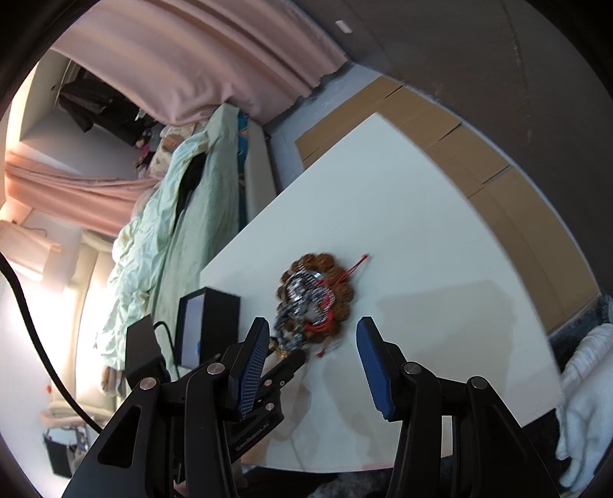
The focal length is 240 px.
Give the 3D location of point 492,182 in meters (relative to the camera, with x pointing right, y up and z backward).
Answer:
(0.521, 0.232, -0.499)

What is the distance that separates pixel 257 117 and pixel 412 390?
175.0 cm

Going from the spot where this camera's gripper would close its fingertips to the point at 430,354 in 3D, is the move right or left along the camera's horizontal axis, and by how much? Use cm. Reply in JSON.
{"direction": "right", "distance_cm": 8.7}

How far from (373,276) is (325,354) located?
0.086 metres

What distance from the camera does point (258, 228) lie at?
14.10 inches

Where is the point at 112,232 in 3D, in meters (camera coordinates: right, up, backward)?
(-2.029, 0.320, -1.774)

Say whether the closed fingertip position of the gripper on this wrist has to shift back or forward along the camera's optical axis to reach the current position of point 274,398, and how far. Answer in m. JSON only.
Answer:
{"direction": "forward", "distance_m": 0.038}

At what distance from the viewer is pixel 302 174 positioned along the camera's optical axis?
1.061 feet

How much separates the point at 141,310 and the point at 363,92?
1536 mm

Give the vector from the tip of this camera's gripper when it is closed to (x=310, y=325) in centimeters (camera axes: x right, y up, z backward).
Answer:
(-0.1, -1.9, -7.7)

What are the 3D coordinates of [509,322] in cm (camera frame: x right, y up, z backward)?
(13.4, -4.0, -11.3)

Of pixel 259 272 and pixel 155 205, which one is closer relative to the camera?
pixel 259 272

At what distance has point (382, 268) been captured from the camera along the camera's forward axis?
0.656ft

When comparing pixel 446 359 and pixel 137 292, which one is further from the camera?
pixel 137 292

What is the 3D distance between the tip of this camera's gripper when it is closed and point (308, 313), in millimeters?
85

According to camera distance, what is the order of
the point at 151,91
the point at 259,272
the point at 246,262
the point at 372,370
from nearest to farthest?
1. the point at 372,370
2. the point at 259,272
3. the point at 246,262
4. the point at 151,91

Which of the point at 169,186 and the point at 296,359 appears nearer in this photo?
the point at 296,359

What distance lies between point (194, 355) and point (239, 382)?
1.083 ft

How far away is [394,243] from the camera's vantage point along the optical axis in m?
0.199

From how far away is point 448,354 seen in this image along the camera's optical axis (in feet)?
0.456

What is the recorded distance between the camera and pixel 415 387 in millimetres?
64

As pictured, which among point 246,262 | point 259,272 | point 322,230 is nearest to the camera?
point 322,230

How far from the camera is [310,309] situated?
0.709 ft

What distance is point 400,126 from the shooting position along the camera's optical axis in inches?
30.88

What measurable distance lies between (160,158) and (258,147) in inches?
39.09

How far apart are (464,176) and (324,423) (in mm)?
718

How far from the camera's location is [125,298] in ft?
2.787
